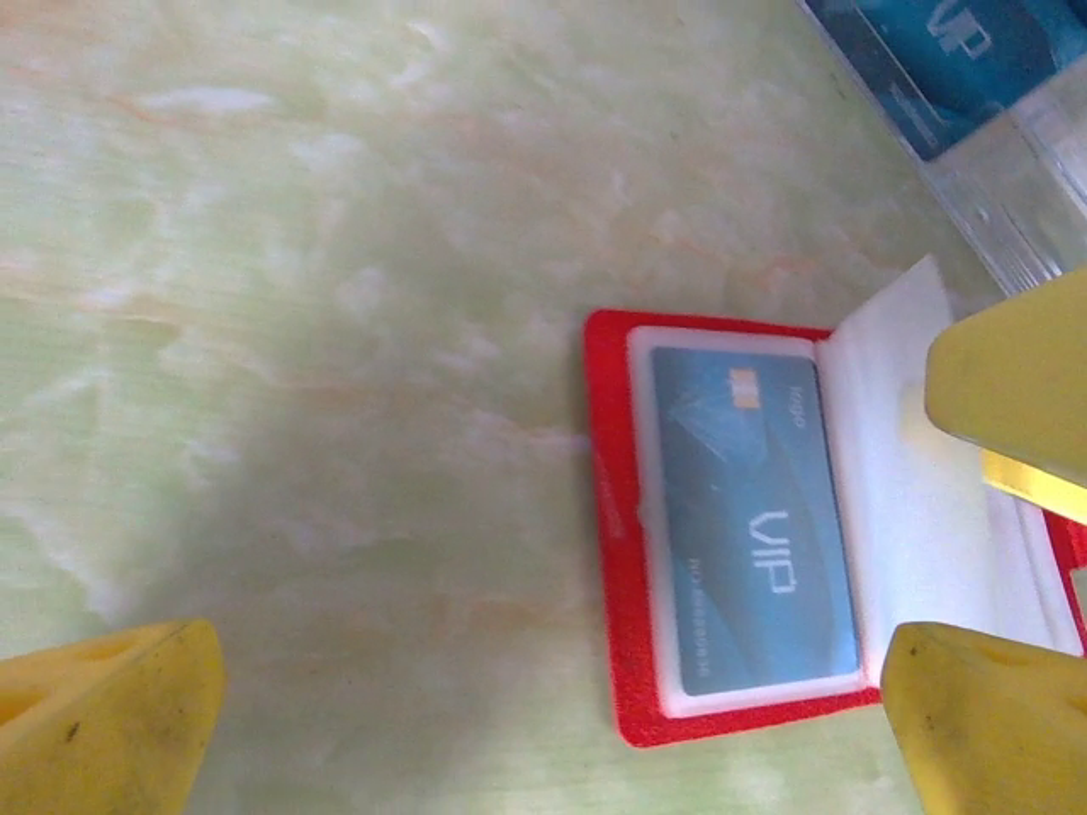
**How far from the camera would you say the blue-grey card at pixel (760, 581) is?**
Its depth is about 17 centimetres.

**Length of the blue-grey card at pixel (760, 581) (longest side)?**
I'd put the blue-grey card at pixel (760, 581) at 9 centimetres.

